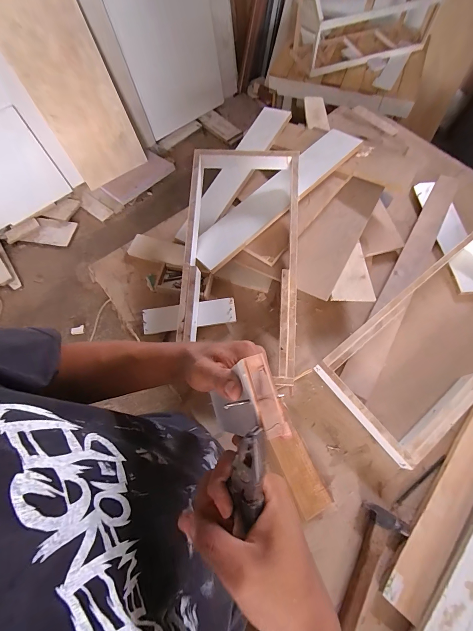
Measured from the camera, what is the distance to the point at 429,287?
75.1cm

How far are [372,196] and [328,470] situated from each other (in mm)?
731

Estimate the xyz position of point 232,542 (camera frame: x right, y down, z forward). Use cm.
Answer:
(-0.2, 16.7, 20.9)

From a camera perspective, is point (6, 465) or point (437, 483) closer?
point (6, 465)

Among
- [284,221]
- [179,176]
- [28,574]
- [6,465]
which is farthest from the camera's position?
[179,176]

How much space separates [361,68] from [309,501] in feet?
5.841

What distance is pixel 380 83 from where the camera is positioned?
1.376 m

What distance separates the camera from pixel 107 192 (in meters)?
1.816

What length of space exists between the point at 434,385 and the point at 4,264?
199.3 centimetres

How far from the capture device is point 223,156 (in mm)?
788

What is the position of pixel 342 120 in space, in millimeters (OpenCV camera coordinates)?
(381, -696, 1037)

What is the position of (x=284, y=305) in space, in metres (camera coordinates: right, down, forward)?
(0.115, -0.022, 0.674)

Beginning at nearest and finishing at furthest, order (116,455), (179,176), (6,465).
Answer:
(6,465) → (116,455) → (179,176)

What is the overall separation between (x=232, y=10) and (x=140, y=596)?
108.67 inches

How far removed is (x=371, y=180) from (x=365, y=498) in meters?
0.811

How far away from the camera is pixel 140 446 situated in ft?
1.113

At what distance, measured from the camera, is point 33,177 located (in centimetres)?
163.6

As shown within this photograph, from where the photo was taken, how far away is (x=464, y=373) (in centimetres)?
67.4

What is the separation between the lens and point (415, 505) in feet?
1.905

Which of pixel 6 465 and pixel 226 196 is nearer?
pixel 6 465

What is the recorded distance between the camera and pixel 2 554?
17.3 centimetres

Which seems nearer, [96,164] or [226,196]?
[226,196]

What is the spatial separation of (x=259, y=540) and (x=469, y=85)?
2.421m
